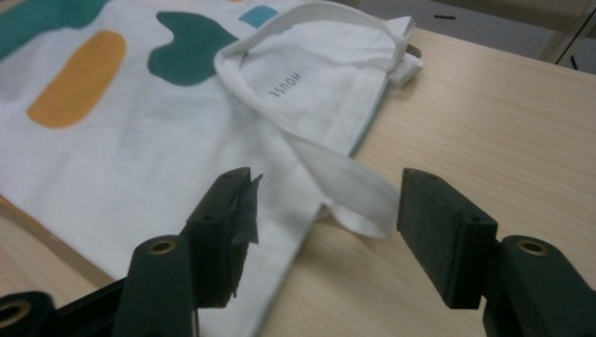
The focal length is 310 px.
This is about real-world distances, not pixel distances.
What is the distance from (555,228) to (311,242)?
0.540 feet

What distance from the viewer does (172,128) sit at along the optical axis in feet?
0.799

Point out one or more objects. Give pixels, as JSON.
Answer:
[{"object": "loose handle strap", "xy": [352, 187]}]

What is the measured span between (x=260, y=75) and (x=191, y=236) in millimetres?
223

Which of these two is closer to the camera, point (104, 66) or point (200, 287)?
point (200, 287)

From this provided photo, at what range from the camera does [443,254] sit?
0.241ft

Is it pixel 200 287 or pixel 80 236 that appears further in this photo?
pixel 80 236

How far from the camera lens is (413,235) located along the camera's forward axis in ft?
0.293

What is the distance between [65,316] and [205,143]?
186 mm

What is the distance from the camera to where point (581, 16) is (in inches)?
49.32

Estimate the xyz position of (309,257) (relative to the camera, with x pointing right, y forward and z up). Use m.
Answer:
(0.008, 0.190, -0.056)

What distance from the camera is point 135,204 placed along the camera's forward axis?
0.209 meters

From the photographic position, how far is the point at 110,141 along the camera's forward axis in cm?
24.4

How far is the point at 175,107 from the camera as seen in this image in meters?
0.254

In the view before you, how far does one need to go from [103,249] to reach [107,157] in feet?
0.251

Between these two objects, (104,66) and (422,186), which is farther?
(104,66)

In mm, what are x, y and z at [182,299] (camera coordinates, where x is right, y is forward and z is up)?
(-19, 49, -21)

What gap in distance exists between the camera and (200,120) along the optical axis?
24.5 centimetres
